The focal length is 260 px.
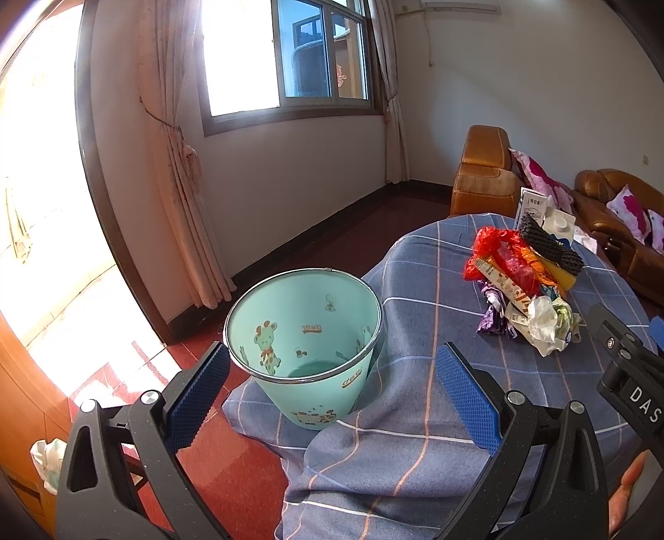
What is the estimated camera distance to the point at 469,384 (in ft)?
0.25

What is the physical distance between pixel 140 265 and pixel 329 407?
38.94 inches

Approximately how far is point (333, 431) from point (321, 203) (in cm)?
166.2

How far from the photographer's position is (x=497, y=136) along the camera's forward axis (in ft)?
3.87

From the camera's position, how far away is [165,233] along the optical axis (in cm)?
90.7

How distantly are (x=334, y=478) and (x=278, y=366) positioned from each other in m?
0.30

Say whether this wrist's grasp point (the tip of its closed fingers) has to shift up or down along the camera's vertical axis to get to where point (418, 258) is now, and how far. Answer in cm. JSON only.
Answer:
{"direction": "up", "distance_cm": 5.9}

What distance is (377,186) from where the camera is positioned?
2.41m

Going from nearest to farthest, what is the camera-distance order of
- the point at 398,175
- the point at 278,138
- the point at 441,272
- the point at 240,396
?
the point at 441,272 < the point at 240,396 < the point at 278,138 < the point at 398,175

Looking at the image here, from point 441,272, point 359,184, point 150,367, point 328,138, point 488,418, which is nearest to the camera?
point 488,418

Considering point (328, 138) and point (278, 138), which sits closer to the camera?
point (278, 138)

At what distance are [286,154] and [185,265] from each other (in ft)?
2.81

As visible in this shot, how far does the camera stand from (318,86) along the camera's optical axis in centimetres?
150.2

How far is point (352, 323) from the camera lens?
0.45 meters

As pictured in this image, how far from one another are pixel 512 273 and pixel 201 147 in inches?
47.29

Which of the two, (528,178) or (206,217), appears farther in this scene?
(528,178)

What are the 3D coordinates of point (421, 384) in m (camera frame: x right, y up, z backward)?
(0.091, -0.113, -0.232)

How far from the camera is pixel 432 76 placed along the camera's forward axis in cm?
186.3

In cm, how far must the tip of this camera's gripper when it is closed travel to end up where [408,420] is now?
17.3

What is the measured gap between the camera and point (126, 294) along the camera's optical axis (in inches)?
45.96

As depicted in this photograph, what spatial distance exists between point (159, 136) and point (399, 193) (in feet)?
7.76

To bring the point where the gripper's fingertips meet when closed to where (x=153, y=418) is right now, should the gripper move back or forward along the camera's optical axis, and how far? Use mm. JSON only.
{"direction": "back", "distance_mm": 76}

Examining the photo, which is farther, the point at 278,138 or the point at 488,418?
the point at 278,138

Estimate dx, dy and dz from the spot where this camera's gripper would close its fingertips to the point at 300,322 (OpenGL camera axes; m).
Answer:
(-0.060, -0.060, -0.351)

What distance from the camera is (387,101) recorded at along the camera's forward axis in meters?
2.05

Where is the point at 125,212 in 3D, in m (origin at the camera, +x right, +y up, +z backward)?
(-0.809, 0.239, -0.741)

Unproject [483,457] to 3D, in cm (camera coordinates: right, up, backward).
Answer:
(13.8, -16.9, -15.8)
